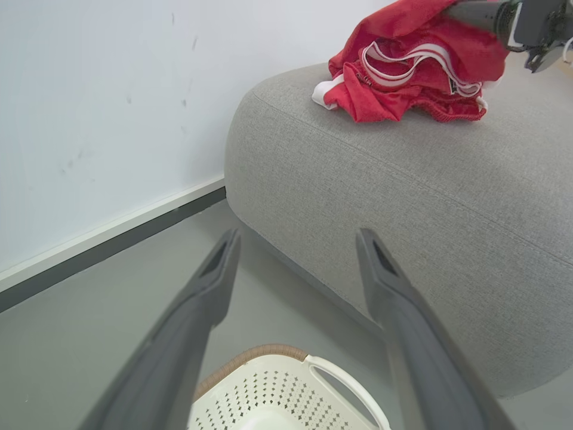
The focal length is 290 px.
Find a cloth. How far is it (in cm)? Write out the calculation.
Pixel: (419, 60)
Edge pixels: (330, 60), (504, 60)
Size in pixels = 504 − 330 = 174 px
Real size ≈ 21.0 cm
Depth = focal length × real size ÷ size in pixels = 290 × 21.0 ÷ 174 = 35.0 cm
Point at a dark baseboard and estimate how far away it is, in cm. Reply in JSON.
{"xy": [0, 302], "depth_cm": 42.6}
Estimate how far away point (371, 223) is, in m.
0.356
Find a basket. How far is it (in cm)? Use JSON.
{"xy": [268, 392], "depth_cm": 40.5}
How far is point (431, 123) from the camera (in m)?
0.366
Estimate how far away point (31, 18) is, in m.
0.301
